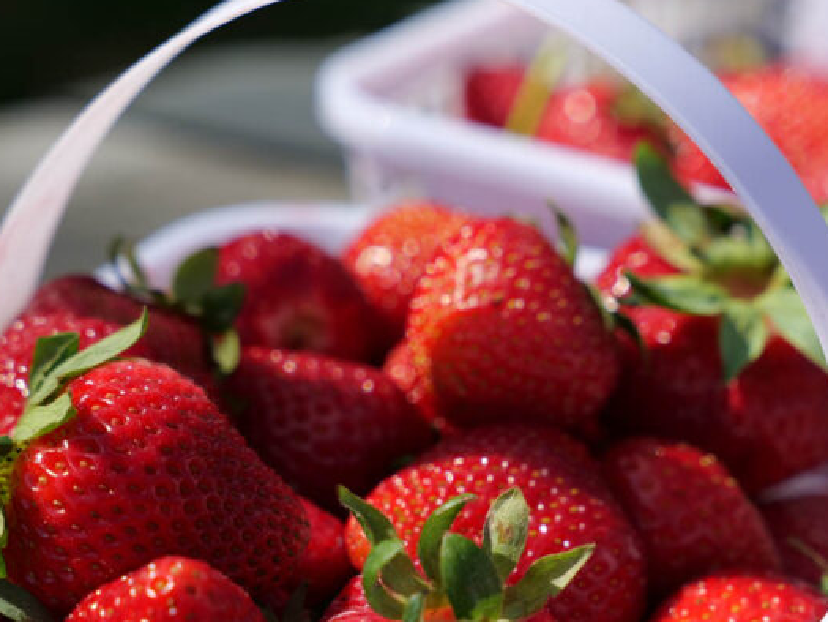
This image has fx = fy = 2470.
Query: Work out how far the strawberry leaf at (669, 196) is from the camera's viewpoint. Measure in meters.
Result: 0.369 meters
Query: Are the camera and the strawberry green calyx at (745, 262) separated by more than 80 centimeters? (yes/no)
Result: no
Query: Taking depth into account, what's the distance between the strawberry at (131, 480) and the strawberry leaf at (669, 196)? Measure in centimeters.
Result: 10.2 centimeters
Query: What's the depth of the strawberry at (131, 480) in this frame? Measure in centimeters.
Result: 30.6 centimeters
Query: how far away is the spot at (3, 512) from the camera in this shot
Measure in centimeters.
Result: 30.6 centimeters
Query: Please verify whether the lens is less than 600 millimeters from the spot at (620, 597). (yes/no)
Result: yes
